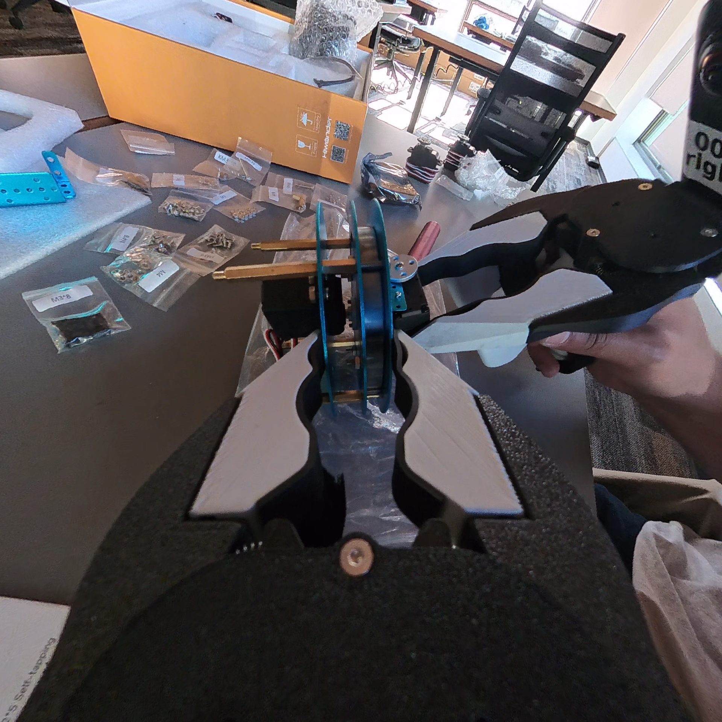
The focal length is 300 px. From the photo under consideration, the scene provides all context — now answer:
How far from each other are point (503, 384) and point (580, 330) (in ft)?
0.43

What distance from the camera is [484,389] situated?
0.26 meters

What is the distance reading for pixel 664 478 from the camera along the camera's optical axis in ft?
1.45

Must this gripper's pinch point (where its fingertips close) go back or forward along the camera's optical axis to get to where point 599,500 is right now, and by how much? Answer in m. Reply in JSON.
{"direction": "forward", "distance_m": 0.242}

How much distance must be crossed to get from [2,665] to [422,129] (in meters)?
3.87

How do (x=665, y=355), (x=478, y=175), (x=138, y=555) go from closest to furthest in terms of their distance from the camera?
(x=138, y=555)
(x=665, y=355)
(x=478, y=175)

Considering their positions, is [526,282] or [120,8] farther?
[120,8]

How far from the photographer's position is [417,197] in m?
0.40

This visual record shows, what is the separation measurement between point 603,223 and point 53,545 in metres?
0.31

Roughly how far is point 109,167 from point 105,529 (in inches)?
13.12

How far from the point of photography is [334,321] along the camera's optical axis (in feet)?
0.47

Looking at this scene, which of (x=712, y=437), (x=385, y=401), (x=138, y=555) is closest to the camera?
(x=138, y=555)

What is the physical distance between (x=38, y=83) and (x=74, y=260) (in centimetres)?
32.2

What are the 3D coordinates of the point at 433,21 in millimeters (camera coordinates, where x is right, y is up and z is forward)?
(708, 3337, 2978)

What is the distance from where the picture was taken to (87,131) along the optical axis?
324 mm

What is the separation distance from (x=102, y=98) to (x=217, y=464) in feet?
1.75

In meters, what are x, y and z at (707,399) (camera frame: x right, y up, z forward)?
(0.214, -0.024, 0.187)

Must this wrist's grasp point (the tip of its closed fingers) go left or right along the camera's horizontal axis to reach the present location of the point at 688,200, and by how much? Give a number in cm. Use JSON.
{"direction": "right", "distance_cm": 16.3}

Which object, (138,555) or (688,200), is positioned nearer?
(138,555)

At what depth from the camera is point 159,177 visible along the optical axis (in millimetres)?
306

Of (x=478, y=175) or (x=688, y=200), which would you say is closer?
(x=688, y=200)

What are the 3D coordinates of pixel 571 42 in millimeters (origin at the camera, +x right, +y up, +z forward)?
(996, 1507, 1434)

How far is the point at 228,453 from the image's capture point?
0.244 ft

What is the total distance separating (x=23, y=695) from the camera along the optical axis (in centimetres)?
11.2

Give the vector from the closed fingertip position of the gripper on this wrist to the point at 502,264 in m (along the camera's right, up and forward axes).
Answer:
(0.088, 0.045, 0.036)

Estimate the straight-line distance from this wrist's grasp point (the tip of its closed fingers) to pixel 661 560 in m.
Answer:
0.41

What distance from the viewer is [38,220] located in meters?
0.23
